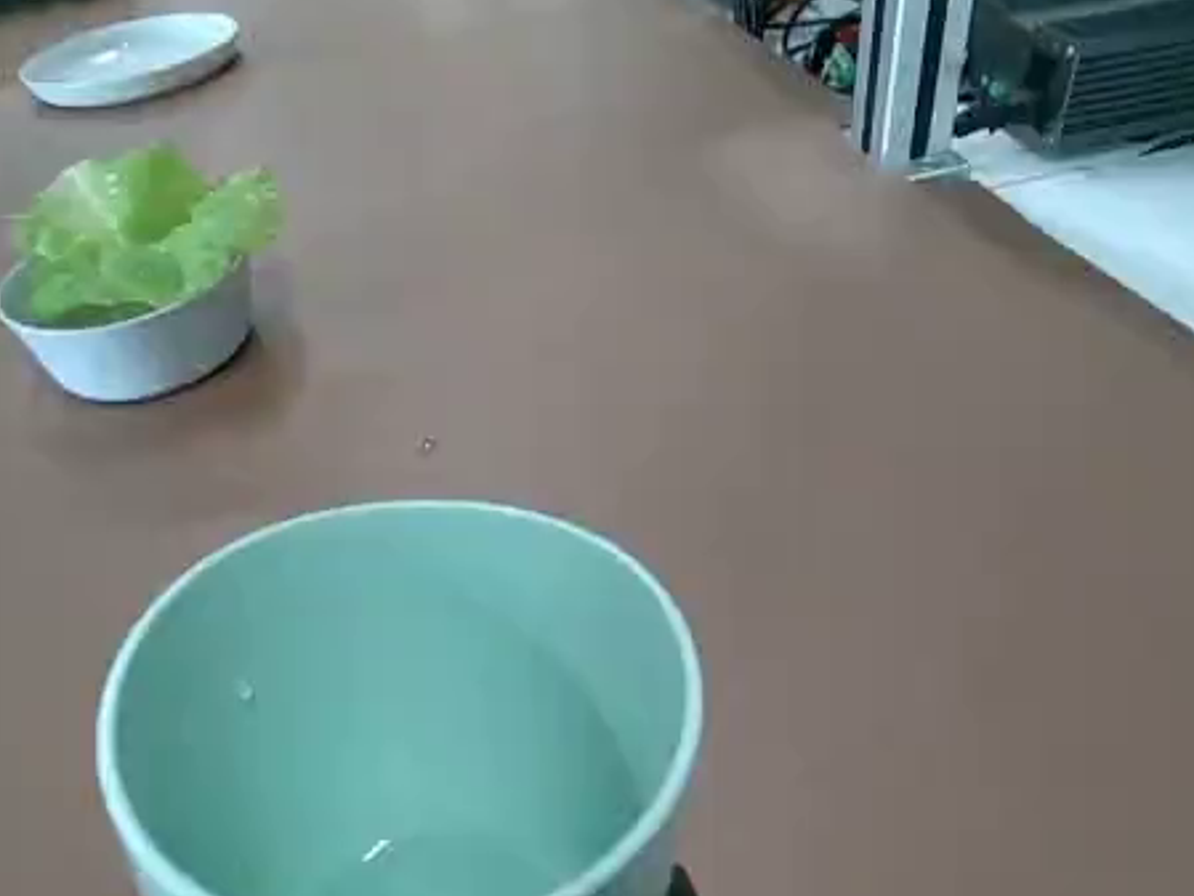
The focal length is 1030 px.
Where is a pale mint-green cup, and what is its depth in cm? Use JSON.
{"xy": [402, 729], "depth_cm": 16.2}
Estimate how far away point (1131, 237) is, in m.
0.479
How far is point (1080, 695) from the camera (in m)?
0.294
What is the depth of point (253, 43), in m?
0.883
